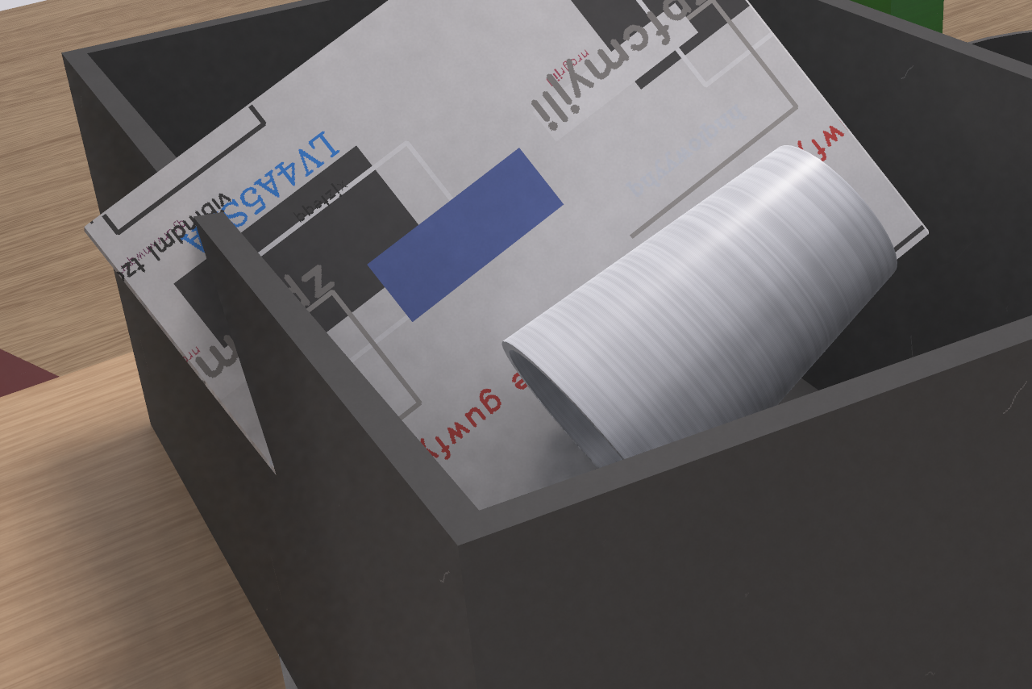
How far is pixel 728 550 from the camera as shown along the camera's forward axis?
326mm

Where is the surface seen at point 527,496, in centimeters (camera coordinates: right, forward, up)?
(0.2, 30.5, -3.0)

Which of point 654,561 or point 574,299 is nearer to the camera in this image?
point 654,561

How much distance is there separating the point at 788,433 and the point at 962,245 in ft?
0.795

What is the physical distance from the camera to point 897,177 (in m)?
0.557

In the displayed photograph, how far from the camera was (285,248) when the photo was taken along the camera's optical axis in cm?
44.7

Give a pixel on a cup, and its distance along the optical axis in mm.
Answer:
(708, 311), 393 mm

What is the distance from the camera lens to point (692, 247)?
40.3 cm

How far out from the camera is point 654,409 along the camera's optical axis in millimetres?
387

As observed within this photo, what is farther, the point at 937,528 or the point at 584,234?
the point at 584,234

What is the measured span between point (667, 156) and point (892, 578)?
15.8 centimetres

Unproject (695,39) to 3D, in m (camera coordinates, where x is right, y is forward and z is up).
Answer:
(0.054, 0.462, 0.091)

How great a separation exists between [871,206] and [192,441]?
26.7 centimetres

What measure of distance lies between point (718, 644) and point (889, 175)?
274 mm

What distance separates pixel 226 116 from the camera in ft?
2.069

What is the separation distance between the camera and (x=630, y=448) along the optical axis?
0.385m

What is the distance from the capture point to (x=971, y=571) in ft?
1.195

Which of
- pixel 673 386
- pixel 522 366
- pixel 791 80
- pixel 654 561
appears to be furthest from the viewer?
pixel 791 80
